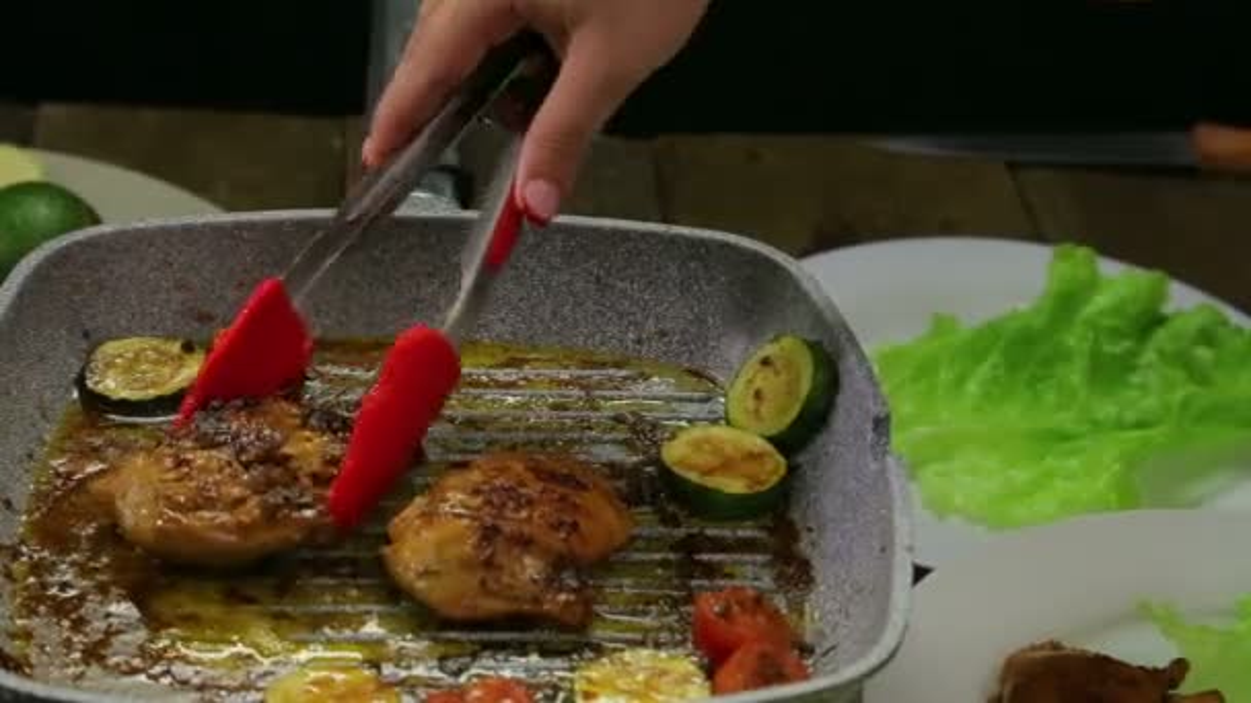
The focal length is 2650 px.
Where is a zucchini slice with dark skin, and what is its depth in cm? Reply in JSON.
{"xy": [138, 375], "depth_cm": 101.1}
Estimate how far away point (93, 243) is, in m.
1.02
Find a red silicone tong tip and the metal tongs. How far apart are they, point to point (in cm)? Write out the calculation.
Red silicone tong tip: at (394, 420), depth ≈ 96.5 cm
Metal tongs: at (414, 350), depth ≈ 95.6 cm
Difference in the image plane ≈ 2.7 cm
Depth difference = 96.5 - 95.6 = 0.9 cm
Distance = √(difference in the image plane² + depth difference²) = √(2.7² + 0.9²) = 2.8 cm
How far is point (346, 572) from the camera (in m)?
0.95
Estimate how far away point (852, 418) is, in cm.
98.6
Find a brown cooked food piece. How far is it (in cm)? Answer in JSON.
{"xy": [227, 486], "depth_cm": 95.2}
